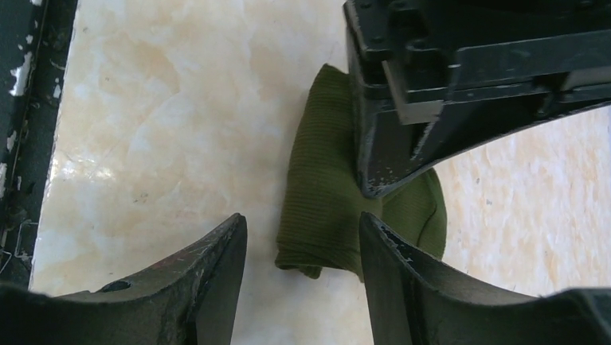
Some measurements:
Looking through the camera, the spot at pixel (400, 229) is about 7.9in away.
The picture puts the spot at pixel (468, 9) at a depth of 3.3in.
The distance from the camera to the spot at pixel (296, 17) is 7.5in.
